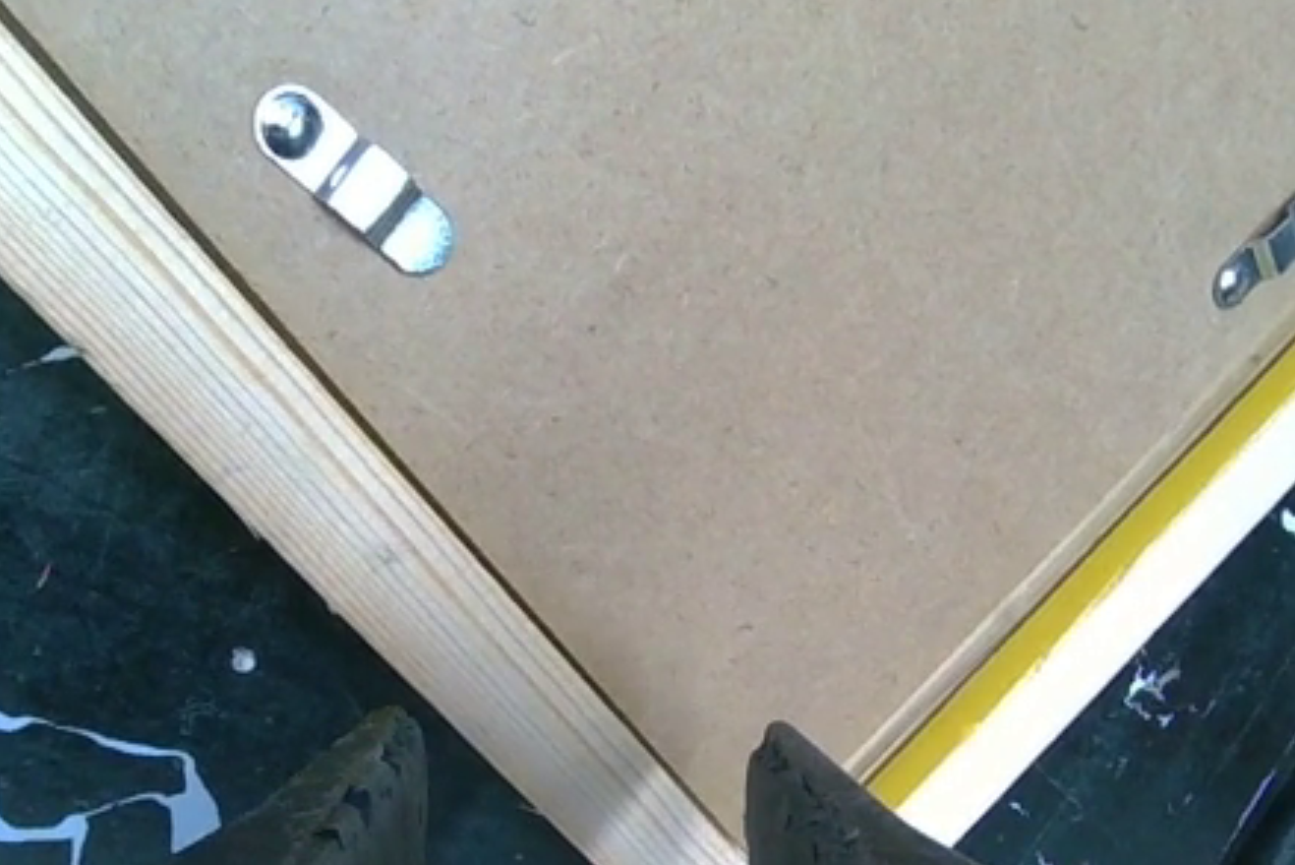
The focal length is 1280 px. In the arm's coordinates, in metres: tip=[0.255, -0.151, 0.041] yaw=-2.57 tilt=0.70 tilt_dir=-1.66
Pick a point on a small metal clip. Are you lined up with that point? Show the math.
Small metal clip: pixel (314, 146)
Spot straight below the gripper: (548, 712)
Error right in the image ≈ -0.022 m
Error up in the image ≈ 0.065 m
Image right, in the arm's axes = (cos(yaw), sin(yaw)) = (cos(-2.57), sin(-2.57)) = (-0.841, -0.541)
Image up, in the arm's axes = (-sin(yaw), cos(yaw)) = (0.541, -0.841)
Move = error right × image right + error up × image up = -0.022 × (-0.841, -0.541) + 0.065 × (0.541, -0.841) = (0.054, -0.043) m
Target = tip + move = (0.255, -0.151) + (0.054, -0.043) = (0.309, -0.194) m
Distance to move = √(0.054² + (-0.043)²) = 0.069 m
Lined up (within 0.02 m)? 0.069 ≥ 0.02, so no
